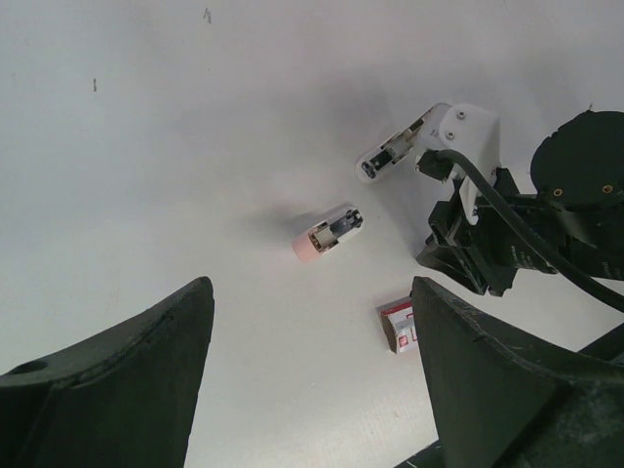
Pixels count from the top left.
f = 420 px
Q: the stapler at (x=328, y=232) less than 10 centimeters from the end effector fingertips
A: No.
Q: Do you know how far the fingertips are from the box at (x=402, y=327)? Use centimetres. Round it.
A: 26 centimeters.
